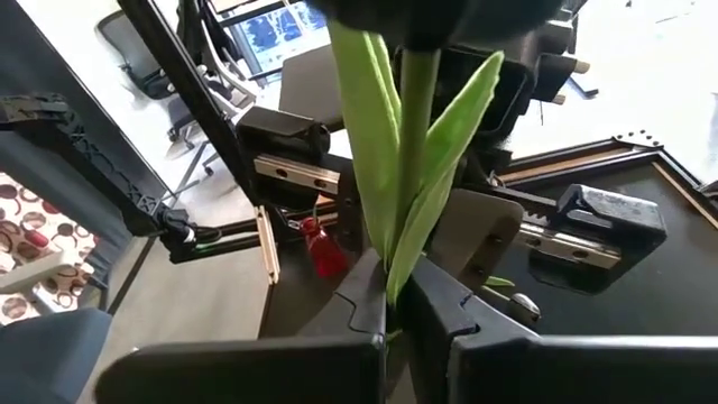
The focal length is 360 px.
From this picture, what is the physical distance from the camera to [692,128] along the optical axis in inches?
71.23

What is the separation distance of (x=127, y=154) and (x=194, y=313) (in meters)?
1.34

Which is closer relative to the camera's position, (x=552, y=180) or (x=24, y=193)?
(x=552, y=180)

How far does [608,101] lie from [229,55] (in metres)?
2.44

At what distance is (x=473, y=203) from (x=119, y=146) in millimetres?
2875

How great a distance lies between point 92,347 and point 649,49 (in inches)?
134.05

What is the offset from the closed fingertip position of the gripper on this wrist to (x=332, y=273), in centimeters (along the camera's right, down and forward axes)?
(-7.3, 11.5, 57.6)

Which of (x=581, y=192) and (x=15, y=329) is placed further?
(x=15, y=329)

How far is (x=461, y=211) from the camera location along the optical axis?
15.4cm

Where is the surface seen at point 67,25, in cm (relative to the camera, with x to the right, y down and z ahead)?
(-220.6, -130.7, 266.7)

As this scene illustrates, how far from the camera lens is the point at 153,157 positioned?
10.694 feet

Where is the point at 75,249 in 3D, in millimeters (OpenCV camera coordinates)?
(-1693, 277, 2101)

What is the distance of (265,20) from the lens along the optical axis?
312.0cm

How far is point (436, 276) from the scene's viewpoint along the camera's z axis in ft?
0.27

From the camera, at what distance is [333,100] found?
1065mm

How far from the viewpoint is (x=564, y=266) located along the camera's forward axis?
6.98 inches

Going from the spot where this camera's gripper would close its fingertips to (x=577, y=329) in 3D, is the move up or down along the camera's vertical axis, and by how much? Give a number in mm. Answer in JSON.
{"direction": "down", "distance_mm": 154}

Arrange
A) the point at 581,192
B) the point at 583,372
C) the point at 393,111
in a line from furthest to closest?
the point at 581,192 → the point at 393,111 → the point at 583,372

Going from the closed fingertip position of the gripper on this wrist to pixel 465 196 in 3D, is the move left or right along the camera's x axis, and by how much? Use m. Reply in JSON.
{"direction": "right", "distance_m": 0.031}

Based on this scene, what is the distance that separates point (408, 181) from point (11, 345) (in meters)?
1.76

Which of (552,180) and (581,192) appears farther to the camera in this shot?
(552,180)

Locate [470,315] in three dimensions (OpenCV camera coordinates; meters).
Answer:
(0.019, 0.021, 0.066)

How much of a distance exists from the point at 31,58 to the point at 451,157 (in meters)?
2.73

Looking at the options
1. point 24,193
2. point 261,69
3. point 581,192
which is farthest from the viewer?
point 261,69

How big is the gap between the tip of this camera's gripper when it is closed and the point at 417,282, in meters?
0.03

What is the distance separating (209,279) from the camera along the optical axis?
2038mm

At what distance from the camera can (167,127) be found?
3.50m
